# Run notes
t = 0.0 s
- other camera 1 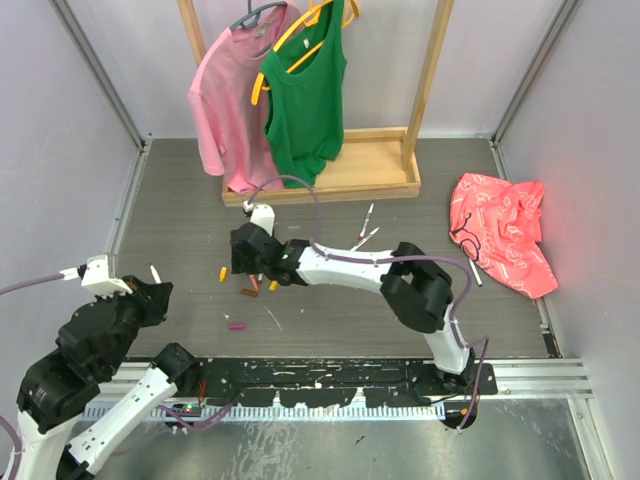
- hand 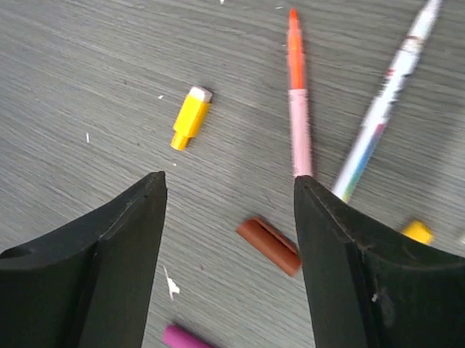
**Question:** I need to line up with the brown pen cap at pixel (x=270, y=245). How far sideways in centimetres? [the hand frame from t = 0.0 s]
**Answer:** right by 2cm

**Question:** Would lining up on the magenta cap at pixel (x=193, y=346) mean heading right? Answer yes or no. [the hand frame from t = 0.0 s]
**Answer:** no

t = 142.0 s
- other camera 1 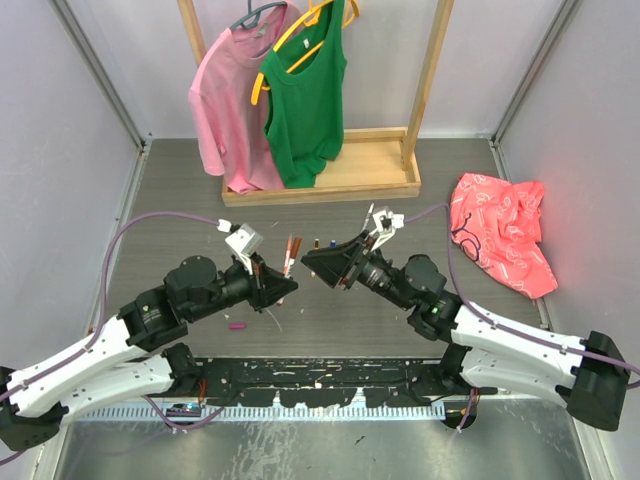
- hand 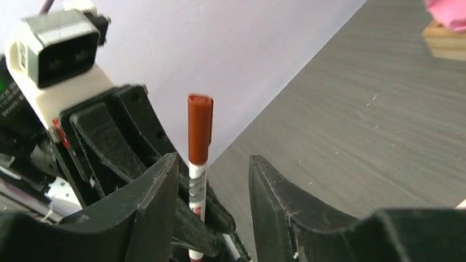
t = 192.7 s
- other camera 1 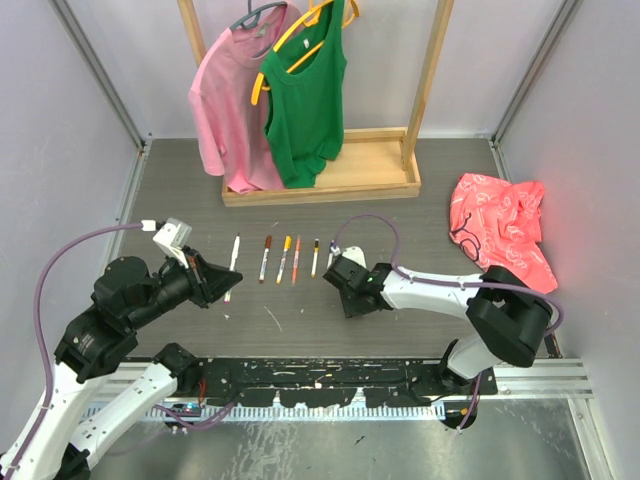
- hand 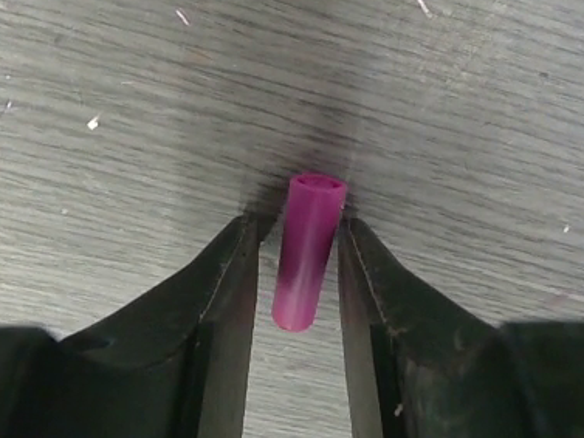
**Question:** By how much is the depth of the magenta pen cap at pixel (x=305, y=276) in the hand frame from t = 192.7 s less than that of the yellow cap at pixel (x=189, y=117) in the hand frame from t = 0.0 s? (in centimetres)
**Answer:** 9cm

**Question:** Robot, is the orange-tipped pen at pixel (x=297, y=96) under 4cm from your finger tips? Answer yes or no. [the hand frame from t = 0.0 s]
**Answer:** no

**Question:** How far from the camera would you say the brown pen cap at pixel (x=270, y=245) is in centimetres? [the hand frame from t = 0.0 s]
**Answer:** 22cm

